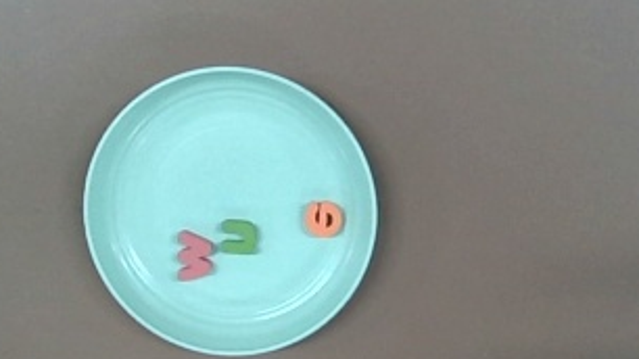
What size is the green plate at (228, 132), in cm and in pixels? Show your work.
Physical span: about 19.9 cm
Opposite edges: (84, 211), (376, 211)
Apparent span = 376 - 84 = 292 px
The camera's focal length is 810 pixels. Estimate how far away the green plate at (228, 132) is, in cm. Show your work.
Depth = focal length * physical span / apparent span = 810 * 19.9 / 292 = 55.2 cm
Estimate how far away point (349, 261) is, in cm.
55.8
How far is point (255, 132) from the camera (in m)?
0.553
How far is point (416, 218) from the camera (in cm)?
56.8
